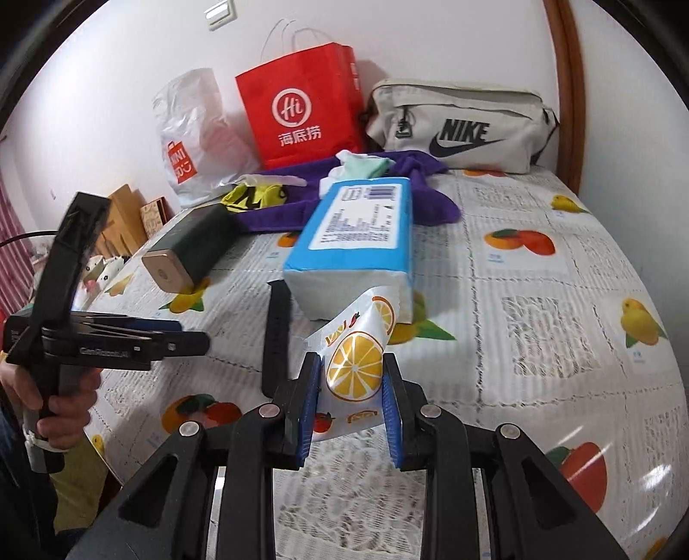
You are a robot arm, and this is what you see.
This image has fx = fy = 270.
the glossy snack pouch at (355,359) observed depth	10.3 centimetres
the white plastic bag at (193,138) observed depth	41.6 centimetres
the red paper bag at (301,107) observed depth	41.9 centimetres
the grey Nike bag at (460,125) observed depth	36.3 centimetres
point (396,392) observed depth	8.5 centimetres
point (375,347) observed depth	10.8 centimetres
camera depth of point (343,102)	40.0 centimetres
